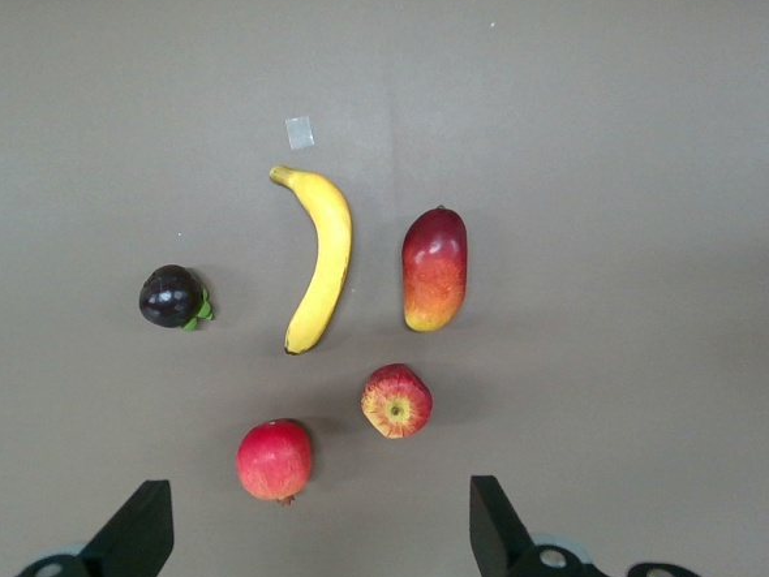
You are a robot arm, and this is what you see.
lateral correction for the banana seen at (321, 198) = left 2.4 centimetres
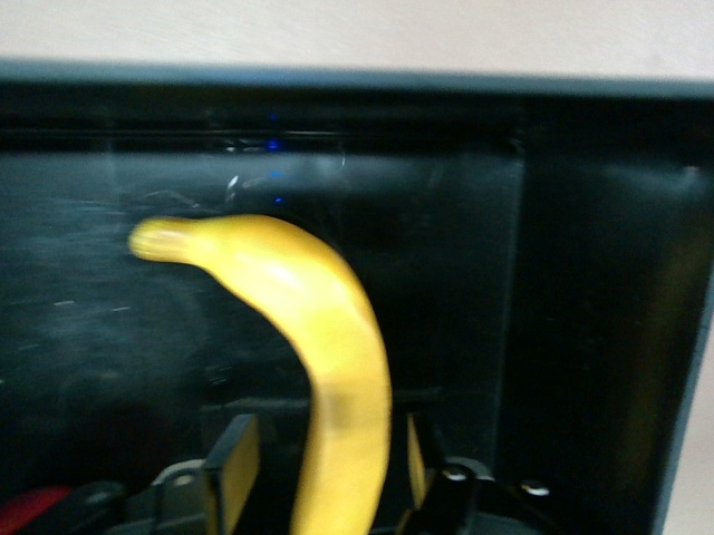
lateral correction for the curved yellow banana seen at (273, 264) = left 2.2 centimetres
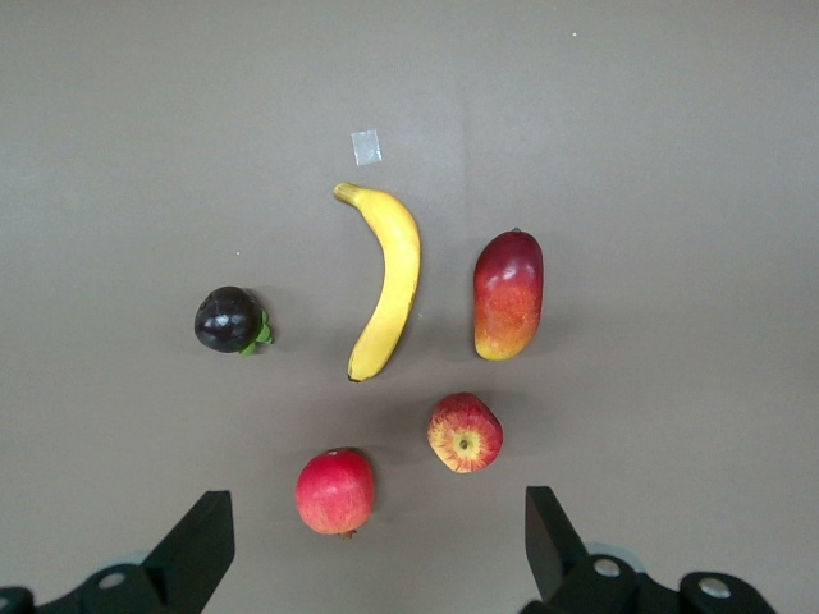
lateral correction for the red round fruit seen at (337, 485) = left 6.2 centimetres
